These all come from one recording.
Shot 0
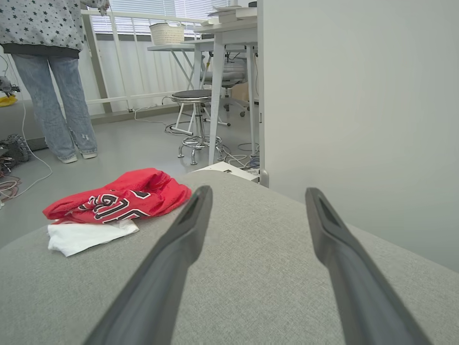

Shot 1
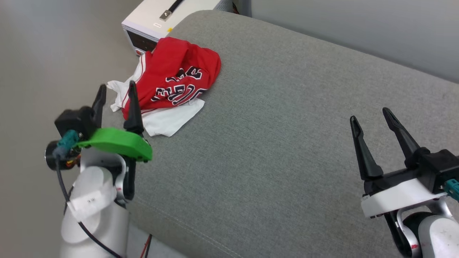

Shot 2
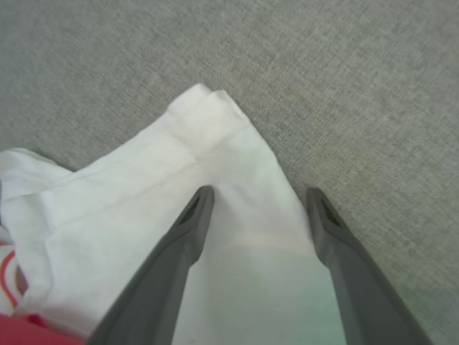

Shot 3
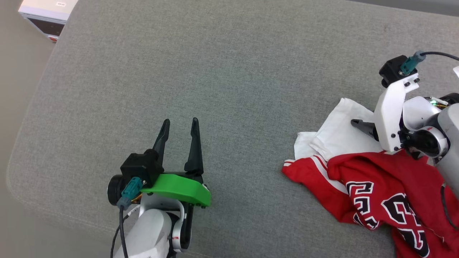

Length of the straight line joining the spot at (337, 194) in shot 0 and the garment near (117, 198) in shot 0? 54.6cm
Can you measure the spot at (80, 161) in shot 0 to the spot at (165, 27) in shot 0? 127.4cm
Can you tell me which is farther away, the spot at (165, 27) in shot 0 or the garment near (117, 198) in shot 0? The spot at (165, 27) in shot 0
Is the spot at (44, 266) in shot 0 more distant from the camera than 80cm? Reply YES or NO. NO
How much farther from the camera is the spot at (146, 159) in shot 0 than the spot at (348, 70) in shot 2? 165.8cm
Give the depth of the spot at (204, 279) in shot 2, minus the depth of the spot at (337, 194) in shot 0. -53.6cm
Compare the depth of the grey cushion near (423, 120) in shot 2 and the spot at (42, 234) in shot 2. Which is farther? The spot at (42, 234) in shot 2
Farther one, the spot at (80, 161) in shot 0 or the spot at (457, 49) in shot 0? The spot at (80, 161) in shot 0
